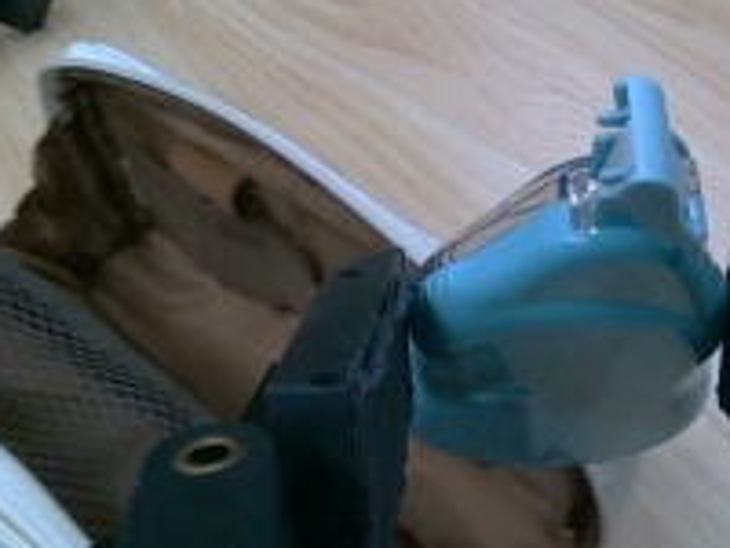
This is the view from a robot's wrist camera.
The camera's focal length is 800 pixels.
(1) Give me the range from the camera to the spot at (633, 341). [mm]
Solution: 89 mm
(2) Is the blue tape dispenser at (567, 337) farther from the camera than the spot at (538, 158), or is it the other way around?
Solution: the spot at (538, 158)
(3) How far is the spot at (534, 392) from where the picture was taken, in mm?
Solution: 99 mm
(4) Tell me how far into the scene the spot at (239, 436) sits, measured from the camera. [mm]
Solution: 73 mm
(5) Kindly provide the distance between the spot at (538, 158) and the blue tape dispenser at (567, 337). [mm]
Solution: 229 mm
(6) What's the distance from my viewpoint to the spot at (34, 111), in mm?
Solution: 375 mm
(7) How long would a straight line from the spot at (239, 436) to the spot at (516, 246) be, in mm?
Solution: 37 mm
